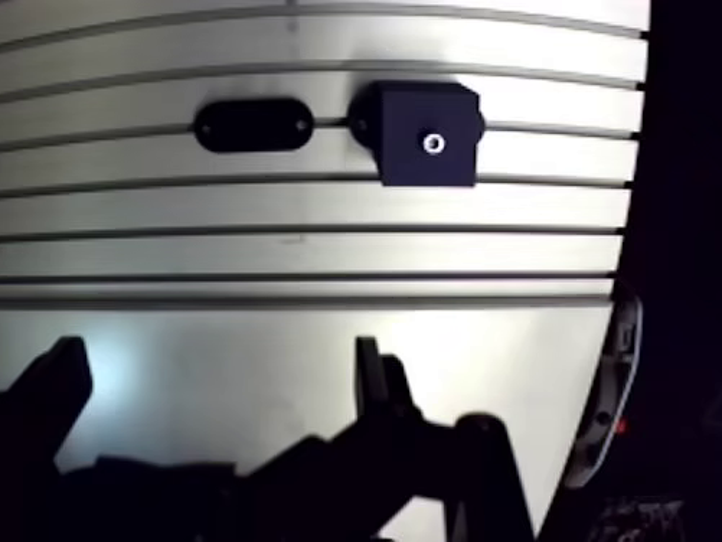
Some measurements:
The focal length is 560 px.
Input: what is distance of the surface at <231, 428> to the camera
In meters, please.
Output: I'd estimate 0.604 m.
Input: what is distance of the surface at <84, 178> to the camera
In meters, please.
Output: I'd estimate 0.478 m.
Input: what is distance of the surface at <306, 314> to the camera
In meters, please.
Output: I'd estimate 0.541 m.
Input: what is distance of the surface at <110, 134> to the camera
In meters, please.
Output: I'd estimate 0.469 m.
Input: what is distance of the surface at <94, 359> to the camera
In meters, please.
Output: I'd estimate 0.556 m.
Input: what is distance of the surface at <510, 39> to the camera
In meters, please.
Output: I'd estimate 0.442 m.
